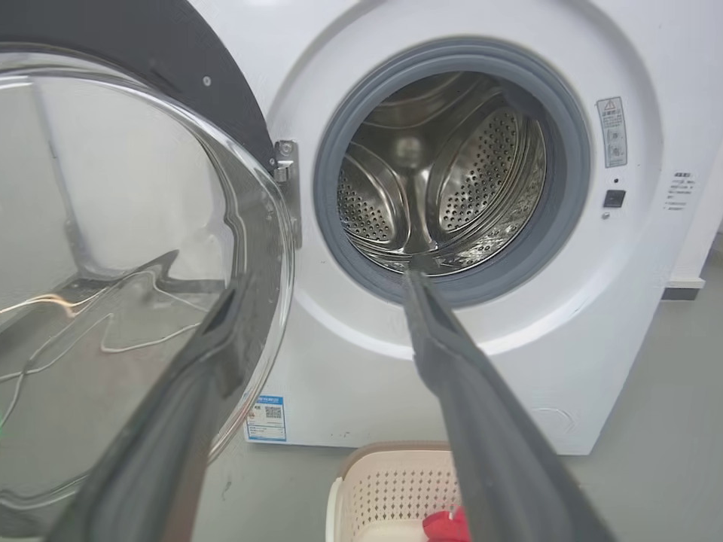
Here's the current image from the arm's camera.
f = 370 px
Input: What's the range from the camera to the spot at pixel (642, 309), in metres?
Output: 0.527m
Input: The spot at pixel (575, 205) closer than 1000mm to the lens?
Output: Yes
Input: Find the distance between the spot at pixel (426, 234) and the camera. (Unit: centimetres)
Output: 91.7cm
